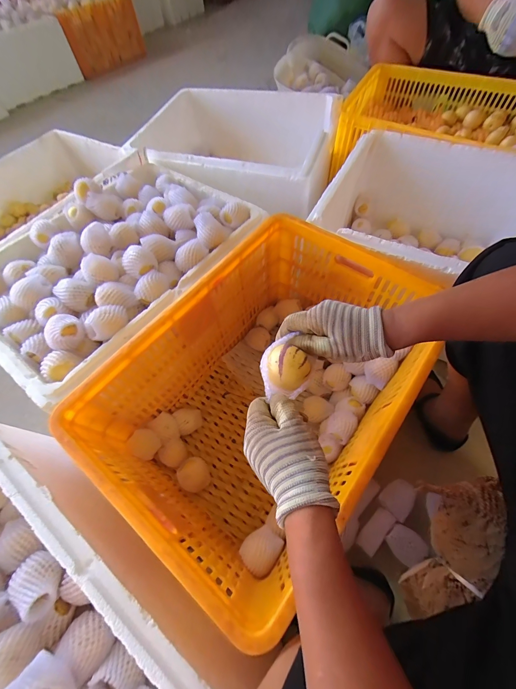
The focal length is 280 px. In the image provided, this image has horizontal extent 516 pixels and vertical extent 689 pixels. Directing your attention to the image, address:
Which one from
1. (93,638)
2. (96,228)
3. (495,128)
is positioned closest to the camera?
(93,638)

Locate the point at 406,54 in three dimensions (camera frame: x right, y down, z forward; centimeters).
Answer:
(48.5, -94.8, 91.2)

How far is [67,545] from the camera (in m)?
0.350

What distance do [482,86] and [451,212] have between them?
51.4 cm

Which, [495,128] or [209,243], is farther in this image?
[495,128]

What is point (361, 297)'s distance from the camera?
0.635 m

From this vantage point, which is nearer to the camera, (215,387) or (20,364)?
(20,364)

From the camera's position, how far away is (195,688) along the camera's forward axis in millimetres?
286

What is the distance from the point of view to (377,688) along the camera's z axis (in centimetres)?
17.8

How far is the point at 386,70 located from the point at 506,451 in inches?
48.60

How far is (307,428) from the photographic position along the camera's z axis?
269 millimetres

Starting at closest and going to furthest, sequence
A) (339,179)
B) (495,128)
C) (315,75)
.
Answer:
(339,179), (495,128), (315,75)

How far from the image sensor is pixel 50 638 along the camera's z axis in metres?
0.363

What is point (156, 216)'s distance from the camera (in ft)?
2.052

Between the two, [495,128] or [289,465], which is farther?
[495,128]

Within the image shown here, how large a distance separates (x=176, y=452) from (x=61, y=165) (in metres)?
1.231

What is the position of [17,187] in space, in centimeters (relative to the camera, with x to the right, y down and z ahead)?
(-89.3, -58.4, 103.8)

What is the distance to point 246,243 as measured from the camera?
1.851ft

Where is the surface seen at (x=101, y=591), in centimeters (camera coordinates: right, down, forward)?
(-18.4, 28.9, 32.7)

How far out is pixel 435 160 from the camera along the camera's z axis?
74.6 cm

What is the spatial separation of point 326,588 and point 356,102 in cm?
126.4

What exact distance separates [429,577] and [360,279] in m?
0.529

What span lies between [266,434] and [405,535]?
50.5 cm
